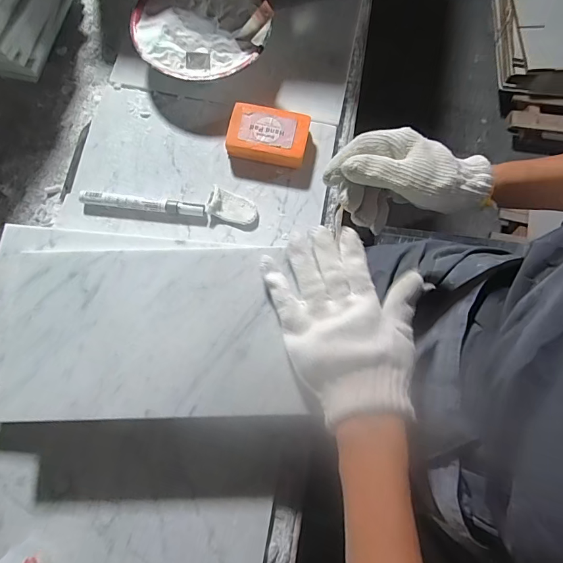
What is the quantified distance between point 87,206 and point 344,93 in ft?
1.167

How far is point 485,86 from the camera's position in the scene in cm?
138.7

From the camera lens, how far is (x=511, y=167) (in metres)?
0.343

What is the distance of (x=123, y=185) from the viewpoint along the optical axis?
454 mm

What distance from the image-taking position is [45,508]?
39.9 centimetres

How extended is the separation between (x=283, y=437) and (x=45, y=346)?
0.249m

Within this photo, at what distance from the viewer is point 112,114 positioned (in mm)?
468

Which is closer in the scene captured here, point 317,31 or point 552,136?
point 317,31

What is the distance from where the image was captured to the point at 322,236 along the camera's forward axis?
36.2 cm

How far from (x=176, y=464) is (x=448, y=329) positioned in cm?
30.3

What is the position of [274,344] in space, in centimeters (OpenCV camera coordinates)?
(-0.7, 5.5, 35.8)

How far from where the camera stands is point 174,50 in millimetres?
434

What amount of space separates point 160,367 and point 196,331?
4.4 centimetres

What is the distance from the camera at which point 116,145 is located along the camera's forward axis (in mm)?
462

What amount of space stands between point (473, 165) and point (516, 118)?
3.816 feet

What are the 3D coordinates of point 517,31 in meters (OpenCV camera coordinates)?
(0.771, -0.821, 1.206)

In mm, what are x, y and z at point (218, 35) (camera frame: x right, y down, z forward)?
(-78, -302, 444)

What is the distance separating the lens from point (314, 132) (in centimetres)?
47.2

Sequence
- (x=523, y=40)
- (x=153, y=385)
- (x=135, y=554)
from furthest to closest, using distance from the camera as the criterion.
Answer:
(x=523, y=40) → (x=135, y=554) → (x=153, y=385)

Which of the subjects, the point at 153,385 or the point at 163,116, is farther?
the point at 163,116

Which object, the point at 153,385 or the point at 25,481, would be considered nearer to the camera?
the point at 153,385

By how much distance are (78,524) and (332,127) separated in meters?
0.507

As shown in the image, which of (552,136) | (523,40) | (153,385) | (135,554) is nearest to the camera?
(153,385)
